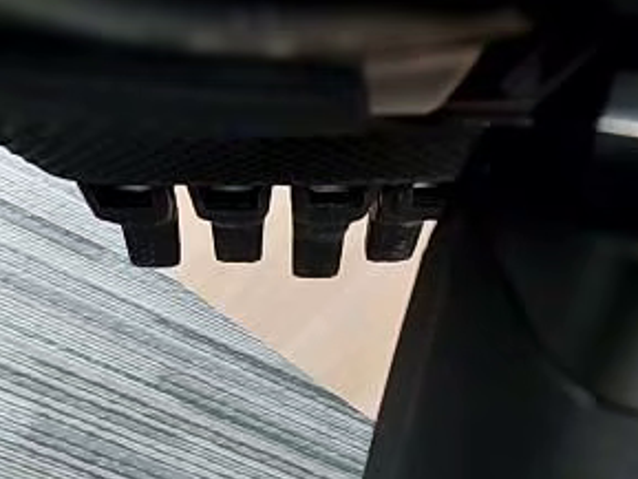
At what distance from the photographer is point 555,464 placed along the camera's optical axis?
1.77 inches

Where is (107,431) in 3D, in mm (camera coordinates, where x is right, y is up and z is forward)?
(-162, -144, 474)

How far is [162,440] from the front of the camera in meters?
0.490

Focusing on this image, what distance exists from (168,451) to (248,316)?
124 mm

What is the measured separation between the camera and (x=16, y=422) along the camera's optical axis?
45.0cm

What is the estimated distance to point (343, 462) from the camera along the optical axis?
1.804 ft

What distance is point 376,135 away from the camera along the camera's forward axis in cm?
6.4

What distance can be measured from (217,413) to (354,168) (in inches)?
18.93

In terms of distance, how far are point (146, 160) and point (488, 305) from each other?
40 mm

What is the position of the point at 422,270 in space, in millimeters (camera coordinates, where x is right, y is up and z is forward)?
(10, -3, 64)

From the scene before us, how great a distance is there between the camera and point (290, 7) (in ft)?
0.155

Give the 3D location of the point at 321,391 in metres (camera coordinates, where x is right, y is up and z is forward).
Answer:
(0.002, -0.134, 0.576)

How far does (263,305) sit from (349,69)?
435 mm

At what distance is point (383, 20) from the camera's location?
1.89 inches

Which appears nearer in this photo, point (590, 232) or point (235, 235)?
point (590, 232)

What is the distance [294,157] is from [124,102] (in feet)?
0.070

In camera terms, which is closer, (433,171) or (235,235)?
(433,171)

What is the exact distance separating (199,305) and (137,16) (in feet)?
1.738

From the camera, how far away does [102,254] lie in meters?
0.545

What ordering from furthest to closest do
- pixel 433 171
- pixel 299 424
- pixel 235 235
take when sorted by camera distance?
pixel 299 424, pixel 235 235, pixel 433 171

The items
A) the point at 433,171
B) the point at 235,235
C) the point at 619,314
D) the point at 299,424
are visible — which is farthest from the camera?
the point at 299,424

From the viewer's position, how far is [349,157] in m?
0.070
